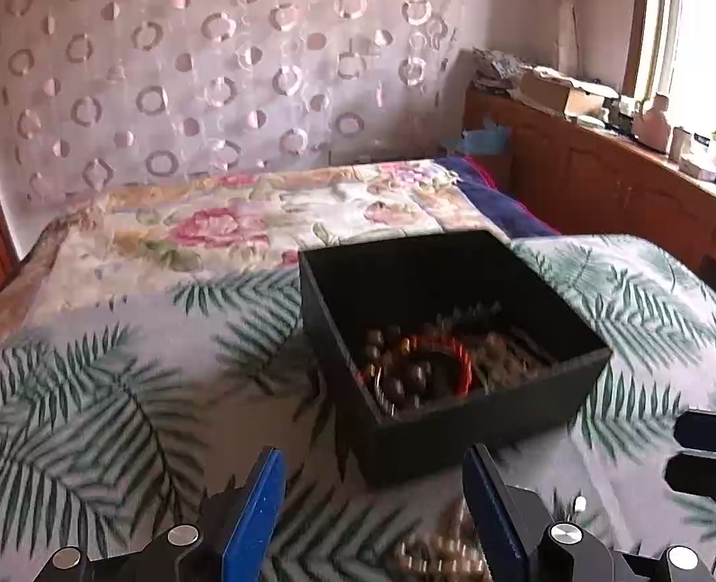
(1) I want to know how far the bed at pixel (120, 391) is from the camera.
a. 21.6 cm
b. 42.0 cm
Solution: a.
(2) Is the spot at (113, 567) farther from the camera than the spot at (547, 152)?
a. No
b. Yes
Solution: a.
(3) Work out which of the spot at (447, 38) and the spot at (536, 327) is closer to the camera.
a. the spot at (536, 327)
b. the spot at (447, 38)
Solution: a.
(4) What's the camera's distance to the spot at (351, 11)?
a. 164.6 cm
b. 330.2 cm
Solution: a.
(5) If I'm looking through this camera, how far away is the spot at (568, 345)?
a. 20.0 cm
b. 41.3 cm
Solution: a.
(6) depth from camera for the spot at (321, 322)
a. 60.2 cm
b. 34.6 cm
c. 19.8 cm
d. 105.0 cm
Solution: c.
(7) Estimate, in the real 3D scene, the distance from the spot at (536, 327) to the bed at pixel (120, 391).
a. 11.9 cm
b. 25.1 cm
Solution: b.
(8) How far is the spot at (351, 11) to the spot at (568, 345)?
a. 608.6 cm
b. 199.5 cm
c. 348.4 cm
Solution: b.
